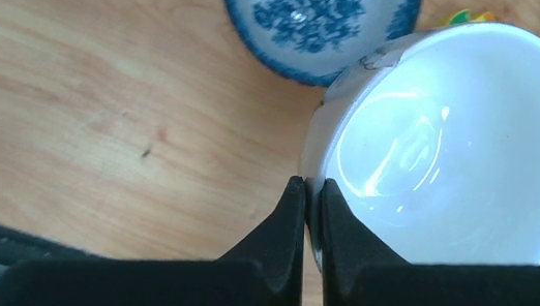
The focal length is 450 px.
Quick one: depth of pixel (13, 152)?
Roughly 28.6cm.
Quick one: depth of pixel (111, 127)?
Roughly 29.2cm.
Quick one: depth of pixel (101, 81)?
Roughly 28.7cm.
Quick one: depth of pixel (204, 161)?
Roughly 30.5cm.
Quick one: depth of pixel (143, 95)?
Roughly 29.2cm.
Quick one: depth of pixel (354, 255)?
Roughly 8.3cm.
